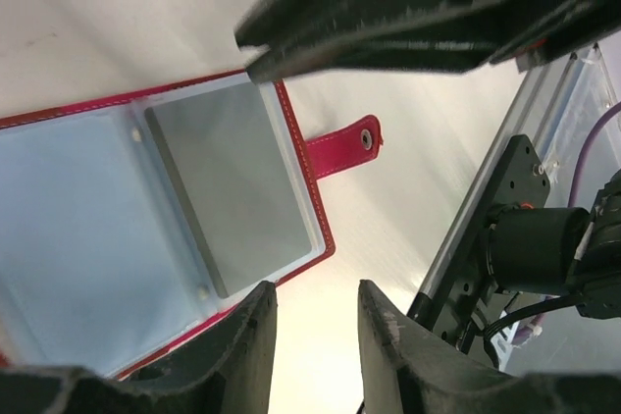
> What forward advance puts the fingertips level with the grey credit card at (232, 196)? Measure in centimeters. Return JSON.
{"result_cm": 5.2}
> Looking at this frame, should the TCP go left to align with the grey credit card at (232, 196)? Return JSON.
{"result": true}
